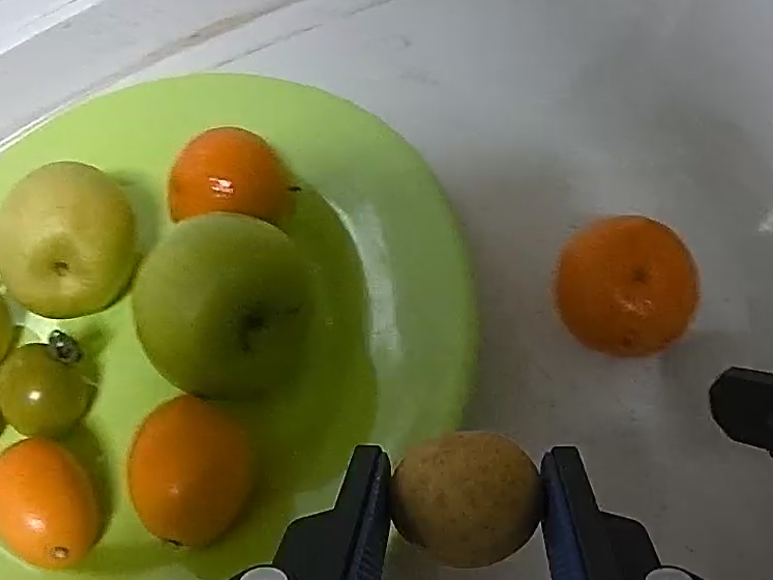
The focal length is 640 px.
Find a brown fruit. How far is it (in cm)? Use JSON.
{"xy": [468, 499], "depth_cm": 10.7}
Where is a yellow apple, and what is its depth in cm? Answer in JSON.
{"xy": [64, 254], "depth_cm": 15.9}
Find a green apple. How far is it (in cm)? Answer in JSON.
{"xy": [225, 302], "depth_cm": 14.5}
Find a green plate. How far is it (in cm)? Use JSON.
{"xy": [411, 264], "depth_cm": 18.8}
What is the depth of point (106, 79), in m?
0.26
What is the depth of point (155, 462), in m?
0.13
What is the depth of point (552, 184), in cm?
23.0
